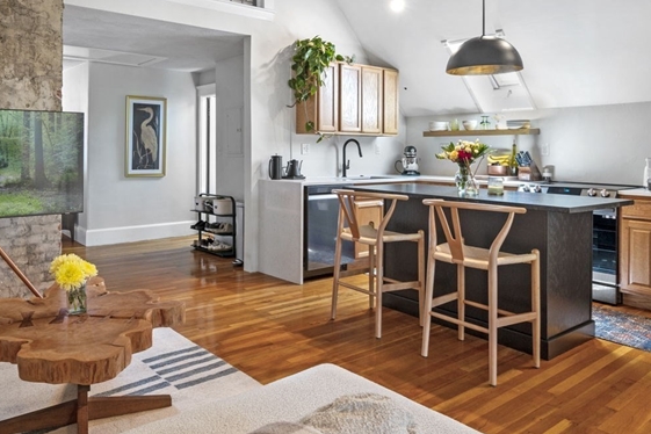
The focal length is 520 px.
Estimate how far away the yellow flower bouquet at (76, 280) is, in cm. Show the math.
Edge pixels: (72, 253), (72, 314)
Real size ≈ 26.3 cm
Apparent size = 314 - 253 = 61 px
Distance = focal length · real size / apparent size = 520 · 26.3 / 61 = 224.2 cm
